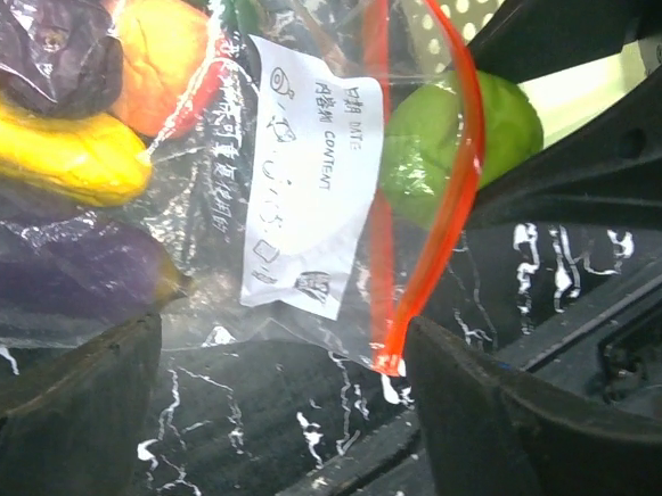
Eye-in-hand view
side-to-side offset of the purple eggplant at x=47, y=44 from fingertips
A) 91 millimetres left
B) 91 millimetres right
A)

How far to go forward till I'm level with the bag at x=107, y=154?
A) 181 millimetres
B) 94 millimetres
B)

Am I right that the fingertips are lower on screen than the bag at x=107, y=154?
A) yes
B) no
A)

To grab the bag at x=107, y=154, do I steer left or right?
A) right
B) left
B)

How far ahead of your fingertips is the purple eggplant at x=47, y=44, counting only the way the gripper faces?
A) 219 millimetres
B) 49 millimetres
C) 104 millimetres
C)

